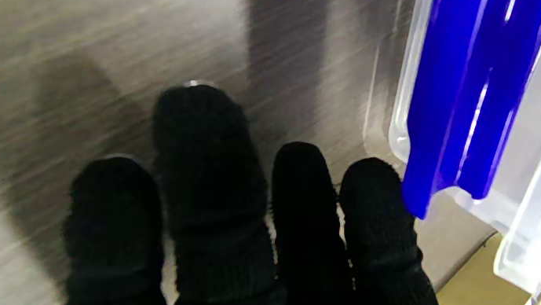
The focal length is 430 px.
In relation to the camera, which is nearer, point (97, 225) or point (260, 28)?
point (97, 225)

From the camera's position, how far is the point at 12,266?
0.101 m

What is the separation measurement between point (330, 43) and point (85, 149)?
0.236ft

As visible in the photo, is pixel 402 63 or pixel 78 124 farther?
pixel 402 63

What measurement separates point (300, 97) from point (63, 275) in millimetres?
78

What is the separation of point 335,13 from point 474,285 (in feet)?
0.816

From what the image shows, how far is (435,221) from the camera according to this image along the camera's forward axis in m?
0.237

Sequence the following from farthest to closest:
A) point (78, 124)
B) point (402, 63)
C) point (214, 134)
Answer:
point (402, 63)
point (78, 124)
point (214, 134)

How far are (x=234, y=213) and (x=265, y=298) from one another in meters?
0.019

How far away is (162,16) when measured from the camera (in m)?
0.095

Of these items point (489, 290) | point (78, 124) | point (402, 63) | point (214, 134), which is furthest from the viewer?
point (489, 290)

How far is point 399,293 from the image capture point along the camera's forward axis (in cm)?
9.8

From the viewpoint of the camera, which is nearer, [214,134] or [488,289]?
[214,134]

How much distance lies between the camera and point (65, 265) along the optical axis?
10.9 centimetres

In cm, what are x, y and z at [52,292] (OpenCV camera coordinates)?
(-5.3, 3.4, 10.9)

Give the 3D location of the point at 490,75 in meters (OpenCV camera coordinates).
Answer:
(0.062, -0.022, 0.116)

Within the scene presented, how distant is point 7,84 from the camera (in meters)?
0.084

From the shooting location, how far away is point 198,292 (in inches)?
3.12

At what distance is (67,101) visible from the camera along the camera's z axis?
0.301 ft

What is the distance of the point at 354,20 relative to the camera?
0.424 feet

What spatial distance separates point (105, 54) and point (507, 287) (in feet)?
0.969

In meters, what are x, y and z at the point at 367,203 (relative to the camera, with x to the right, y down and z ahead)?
(0.024, 0.012, 0.101)
